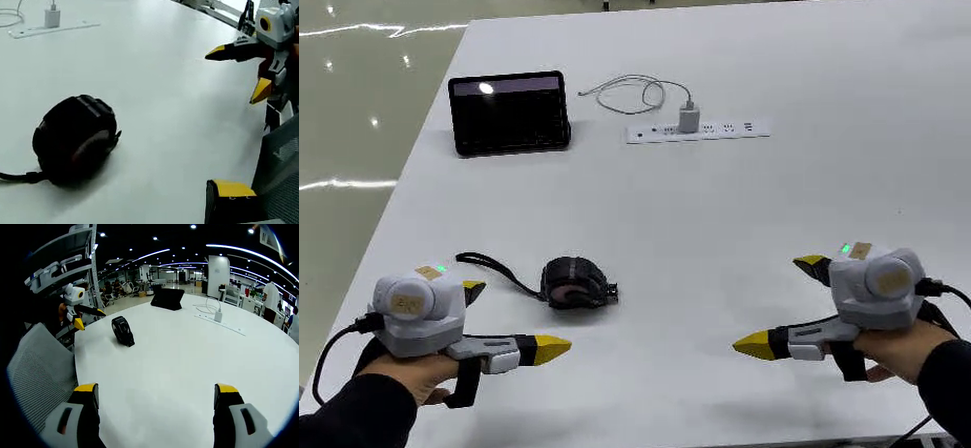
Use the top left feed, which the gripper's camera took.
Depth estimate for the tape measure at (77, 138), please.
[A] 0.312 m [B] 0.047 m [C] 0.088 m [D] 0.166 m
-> [D]
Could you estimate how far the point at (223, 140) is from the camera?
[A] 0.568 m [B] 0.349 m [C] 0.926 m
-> [B]
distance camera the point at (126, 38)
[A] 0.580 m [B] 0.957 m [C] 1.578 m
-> [A]
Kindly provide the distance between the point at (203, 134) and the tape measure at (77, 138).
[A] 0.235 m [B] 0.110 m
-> [A]
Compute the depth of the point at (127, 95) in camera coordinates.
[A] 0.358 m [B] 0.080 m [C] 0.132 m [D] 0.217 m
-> [A]
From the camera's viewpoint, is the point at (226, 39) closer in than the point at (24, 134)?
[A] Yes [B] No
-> [B]
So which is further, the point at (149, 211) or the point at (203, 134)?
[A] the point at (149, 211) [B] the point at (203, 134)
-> [B]
